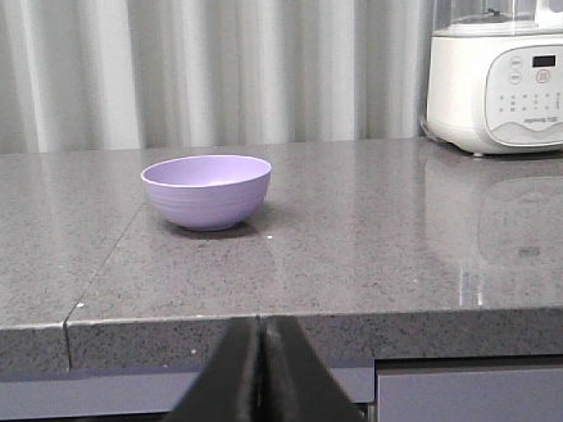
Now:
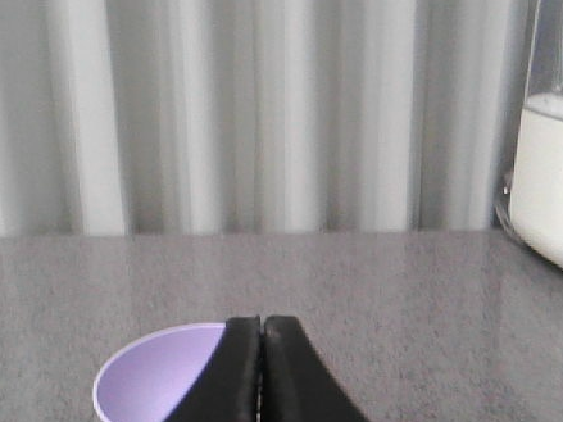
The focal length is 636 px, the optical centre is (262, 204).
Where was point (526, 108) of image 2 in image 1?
[434, 35]
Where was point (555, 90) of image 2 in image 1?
[452, 20]
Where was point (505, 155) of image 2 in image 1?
[426, 79]
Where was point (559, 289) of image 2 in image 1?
[456, 159]
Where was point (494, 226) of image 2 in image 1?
[419, 134]
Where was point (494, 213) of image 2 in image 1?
[418, 124]
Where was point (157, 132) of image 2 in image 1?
[162, 68]
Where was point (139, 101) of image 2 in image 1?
[148, 43]
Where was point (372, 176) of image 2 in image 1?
[327, 99]
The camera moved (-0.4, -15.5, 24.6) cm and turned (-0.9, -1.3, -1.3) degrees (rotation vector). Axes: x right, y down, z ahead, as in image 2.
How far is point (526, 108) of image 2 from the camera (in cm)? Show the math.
In image 1: (434, 35)
Lens distortion: small
With the camera's turn undone = (434, 35) rotated by (0.9, 1.3, 1.3) degrees = (454, 27)
Parallax in y = 27 - 108 = -81 px
Pixels from centre = 27 - 204 = -177 px
Depth = (focal length * move down - pixels from centre * move ahead) / parallax = (636 * (-15.5) - (-177) * 24.6) / (-81) = (-9858 - (-4354.2)) / (-81) = -5503.8 / (-81) = 67.9 cm
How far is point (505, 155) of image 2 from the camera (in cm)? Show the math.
In image 1: (426, 79)
Lens distortion: small
With the camera's turn undone = (426, 79) rotated by (0.9, 1.3, 1.3) degrees = (445, 72)
Parallax in y = 72 - 155 = -83 px
Pixels from centre = 72 - 204 = -132 px
Depth = (focal length * move down - pixels from centre * move ahead) / parallax = (636 * (-15.5) - (-132) * 24.6) / (-83) = (-9858 - (-3247.2)) / (-83) = -6610.8 / (-83) = 79.6 cm
